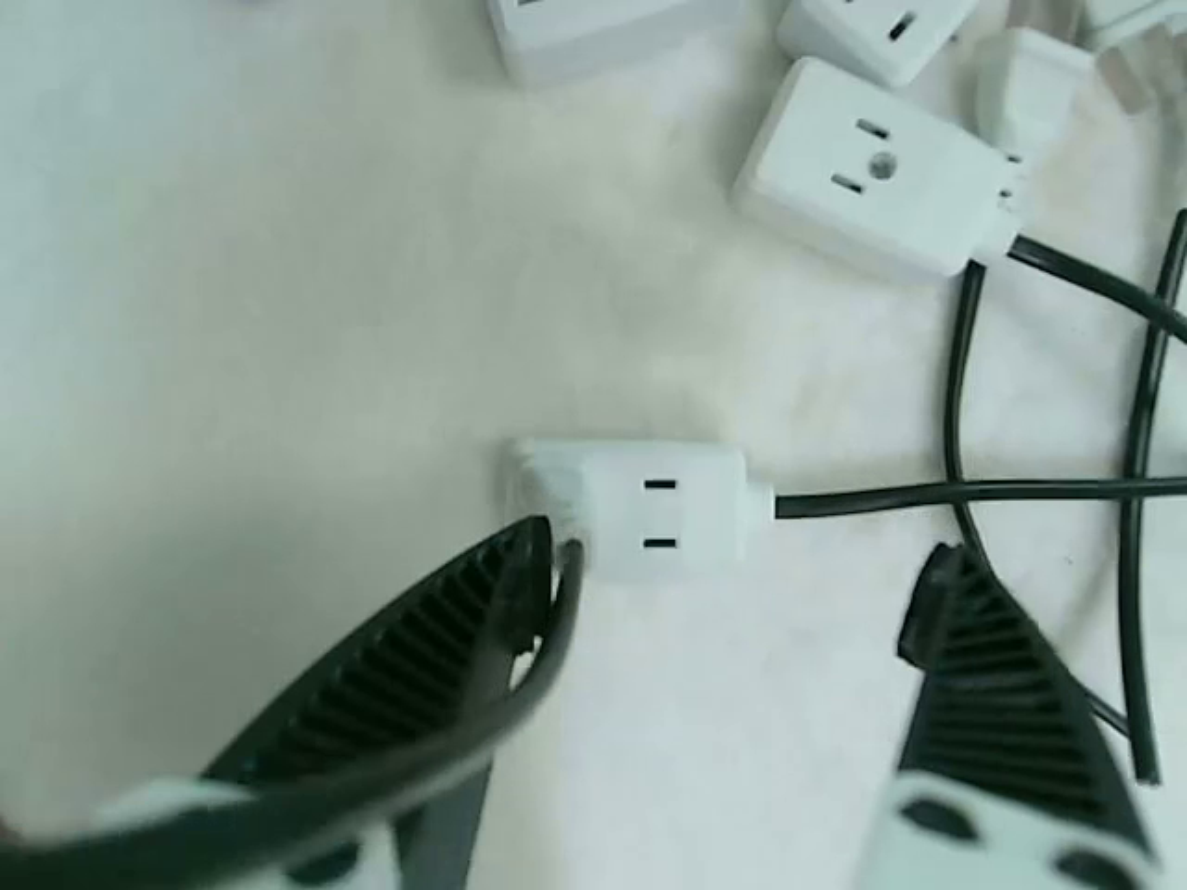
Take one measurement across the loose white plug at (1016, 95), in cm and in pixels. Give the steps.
Physical size ≈ 2.2 cm
Edge pixels: (976, 77), (1068, 120)
Size in pixels = √((1068 - 976)² + (120 - 77)²) = 102 px
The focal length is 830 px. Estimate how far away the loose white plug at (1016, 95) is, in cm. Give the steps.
Distance = focal length · physical size / size in pixels = 830 · 2.2 / 102 = 17.9 cm
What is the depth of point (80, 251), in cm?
17.7
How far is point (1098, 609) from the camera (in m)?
0.20
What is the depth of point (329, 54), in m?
0.18
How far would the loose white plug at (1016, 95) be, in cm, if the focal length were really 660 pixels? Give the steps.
Distance = focal length · physical size / size in pixels = 660 · 2.2 / 102 = 14.2 cm
